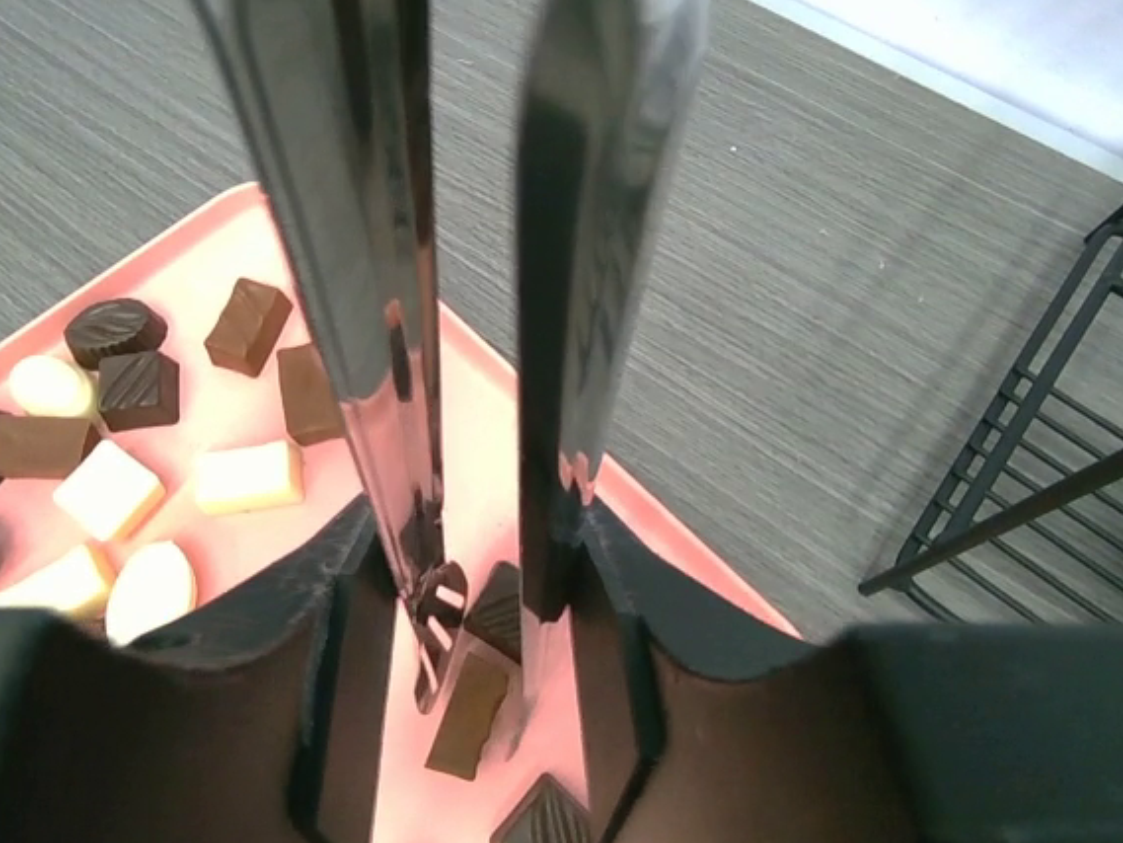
Q1. For the pink tray at (x=186, y=269) to come early in a sideways sweep across the picture, which side should the sweep start on, right or left?
A1. Left.

Q2. To move the mid-brown chocolate block at (x=243, y=338) toward the frame edge it is already nearest, should the wrist yaw left or right?
A2. Right.

